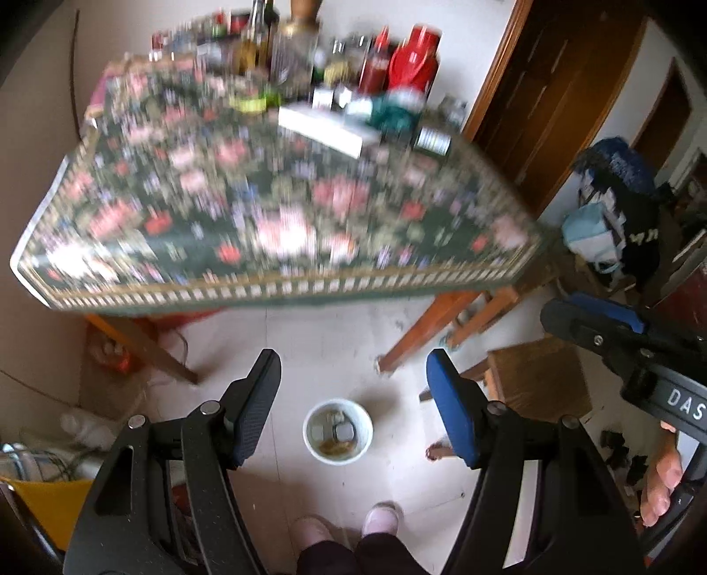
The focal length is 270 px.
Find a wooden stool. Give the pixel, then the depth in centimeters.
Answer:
[539,381], 49.1 centimeters

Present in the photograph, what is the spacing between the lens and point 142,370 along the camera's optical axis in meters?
0.718

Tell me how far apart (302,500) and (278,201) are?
0.839 m

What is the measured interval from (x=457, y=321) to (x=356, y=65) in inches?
33.11

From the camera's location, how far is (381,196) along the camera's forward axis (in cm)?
27.7

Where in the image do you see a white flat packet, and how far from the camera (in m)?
[327, 128], 0.324 m

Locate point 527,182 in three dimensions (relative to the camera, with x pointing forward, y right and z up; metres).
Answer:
(1.430, 1.148, 0.672)

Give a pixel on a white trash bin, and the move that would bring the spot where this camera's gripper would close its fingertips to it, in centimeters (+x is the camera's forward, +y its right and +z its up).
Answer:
(338, 460), offset (46.4, -3.8, -41.8)

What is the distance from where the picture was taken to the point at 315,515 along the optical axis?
60.6 cm

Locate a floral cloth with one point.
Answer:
(265, 221)

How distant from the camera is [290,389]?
2.709 ft

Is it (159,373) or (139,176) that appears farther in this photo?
(159,373)

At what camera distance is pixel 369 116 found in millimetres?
337

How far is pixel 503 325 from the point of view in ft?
3.698

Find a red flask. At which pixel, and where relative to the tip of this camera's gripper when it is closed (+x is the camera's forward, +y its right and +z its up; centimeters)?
[416,58], offset (28.0, 13.1, 51.1)

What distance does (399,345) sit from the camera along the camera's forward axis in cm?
74.4

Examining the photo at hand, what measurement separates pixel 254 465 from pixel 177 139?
0.857 meters

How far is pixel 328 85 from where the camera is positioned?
1.586 ft

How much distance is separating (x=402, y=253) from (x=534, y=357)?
501 mm

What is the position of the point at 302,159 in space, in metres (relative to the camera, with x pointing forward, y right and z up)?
(0.294, -0.060, 0.148)

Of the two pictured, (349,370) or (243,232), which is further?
(349,370)

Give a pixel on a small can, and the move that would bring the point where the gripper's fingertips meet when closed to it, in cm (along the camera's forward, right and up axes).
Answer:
[433,139], offset (18.5, 10.8, 22.9)

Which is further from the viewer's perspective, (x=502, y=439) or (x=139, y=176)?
(x=139, y=176)
